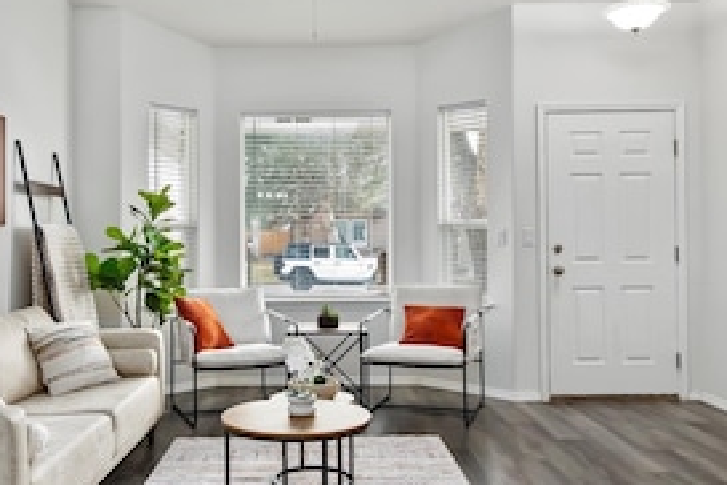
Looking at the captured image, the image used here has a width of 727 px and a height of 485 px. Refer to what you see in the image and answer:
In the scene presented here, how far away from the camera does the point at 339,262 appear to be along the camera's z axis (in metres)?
6.29

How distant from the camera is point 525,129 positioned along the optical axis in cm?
562

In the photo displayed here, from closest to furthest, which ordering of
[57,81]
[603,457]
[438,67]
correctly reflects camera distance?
[603,457], [57,81], [438,67]

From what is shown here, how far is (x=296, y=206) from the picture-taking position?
20.8ft

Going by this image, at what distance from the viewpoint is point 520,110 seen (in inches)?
221

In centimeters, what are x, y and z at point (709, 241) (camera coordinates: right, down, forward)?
(243, -1, 558)

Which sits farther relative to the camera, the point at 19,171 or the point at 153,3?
the point at 153,3

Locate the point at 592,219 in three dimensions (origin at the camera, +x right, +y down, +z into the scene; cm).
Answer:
(164, -17, 565)

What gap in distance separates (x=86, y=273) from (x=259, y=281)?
1.68 meters

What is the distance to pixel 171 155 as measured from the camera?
601 centimetres

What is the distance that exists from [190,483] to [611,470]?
2142 mm

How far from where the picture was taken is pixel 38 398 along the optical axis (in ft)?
12.2

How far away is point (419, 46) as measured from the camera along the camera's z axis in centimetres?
637

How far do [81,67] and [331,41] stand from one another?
202 centimetres

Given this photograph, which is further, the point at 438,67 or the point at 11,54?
the point at 438,67

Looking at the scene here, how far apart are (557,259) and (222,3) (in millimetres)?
3057

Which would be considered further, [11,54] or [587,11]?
[587,11]

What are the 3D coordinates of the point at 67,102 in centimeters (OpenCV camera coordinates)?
(-216, -102, 534)

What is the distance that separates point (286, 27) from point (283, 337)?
7.95 feet

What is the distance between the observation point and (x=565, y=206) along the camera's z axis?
5642 mm

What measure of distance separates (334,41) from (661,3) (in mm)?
2551

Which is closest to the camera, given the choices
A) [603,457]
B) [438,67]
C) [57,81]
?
[603,457]

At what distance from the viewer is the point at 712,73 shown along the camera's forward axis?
5556 mm
